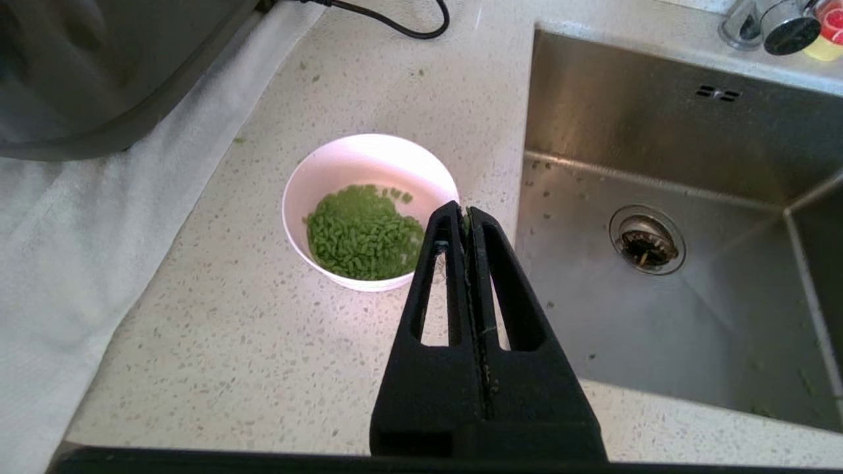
[INFO] the drain seen at (648, 242) camera range: 562 mm.
[INFO] the drain seen at (648, 242) span across: 106 mm.
[INFO] depth to the bowl seen at (373, 158): 306 mm.
[INFO] distance camera to the tap seen at (777, 24): 442 mm.
